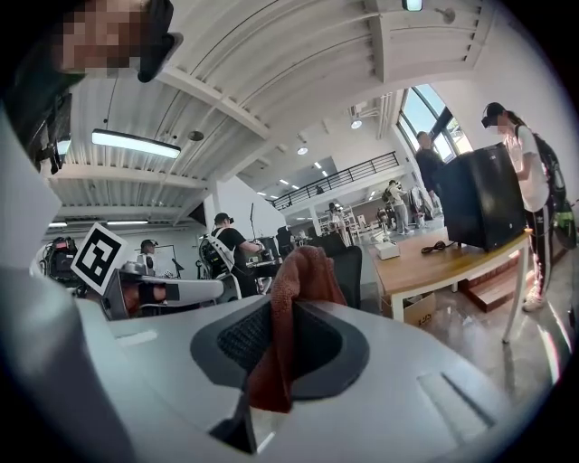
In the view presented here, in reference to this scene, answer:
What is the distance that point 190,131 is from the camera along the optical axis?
149.4cm

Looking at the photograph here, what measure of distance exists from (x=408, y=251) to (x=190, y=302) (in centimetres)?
126.1

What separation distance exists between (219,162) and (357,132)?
254.79 inches

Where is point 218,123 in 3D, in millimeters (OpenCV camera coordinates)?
(-983, -1504, 1572)

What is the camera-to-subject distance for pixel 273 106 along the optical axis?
5.104 feet

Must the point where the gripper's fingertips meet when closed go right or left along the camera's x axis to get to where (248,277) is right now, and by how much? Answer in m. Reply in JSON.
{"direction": "left", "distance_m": 0.412}

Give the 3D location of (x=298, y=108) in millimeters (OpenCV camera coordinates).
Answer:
(170, -1789, 1659)

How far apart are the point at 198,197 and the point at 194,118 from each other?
6.808 ft

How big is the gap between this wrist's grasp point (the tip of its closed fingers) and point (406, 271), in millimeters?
826

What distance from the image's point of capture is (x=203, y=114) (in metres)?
1.320

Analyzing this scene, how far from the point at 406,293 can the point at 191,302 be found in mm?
737

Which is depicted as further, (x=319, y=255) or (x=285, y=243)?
(x=285, y=243)

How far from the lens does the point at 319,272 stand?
103 mm

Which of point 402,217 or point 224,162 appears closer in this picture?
point 224,162

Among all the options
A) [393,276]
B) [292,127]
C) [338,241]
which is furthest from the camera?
[292,127]

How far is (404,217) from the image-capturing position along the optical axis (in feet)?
10.493

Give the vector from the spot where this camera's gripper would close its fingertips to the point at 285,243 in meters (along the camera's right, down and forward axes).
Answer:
(-0.025, 0.331, 3.134)

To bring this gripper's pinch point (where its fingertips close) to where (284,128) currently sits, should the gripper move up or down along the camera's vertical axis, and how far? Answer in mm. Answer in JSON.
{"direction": "up", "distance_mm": 1563}

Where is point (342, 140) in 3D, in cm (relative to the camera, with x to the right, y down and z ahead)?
(265.4, -415.5, 562.9)

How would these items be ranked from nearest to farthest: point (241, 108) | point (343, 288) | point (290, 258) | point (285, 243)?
point (290, 258), point (343, 288), point (241, 108), point (285, 243)

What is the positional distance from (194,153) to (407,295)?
305.0 centimetres

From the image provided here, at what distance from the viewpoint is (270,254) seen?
213.4 cm

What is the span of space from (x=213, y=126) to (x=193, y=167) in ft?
3.606

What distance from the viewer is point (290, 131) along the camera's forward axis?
1828 mm

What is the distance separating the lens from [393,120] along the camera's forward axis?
3929 mm

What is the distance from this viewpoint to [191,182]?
2.540 metres

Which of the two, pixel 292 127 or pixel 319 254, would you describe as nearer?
pixel 319 254
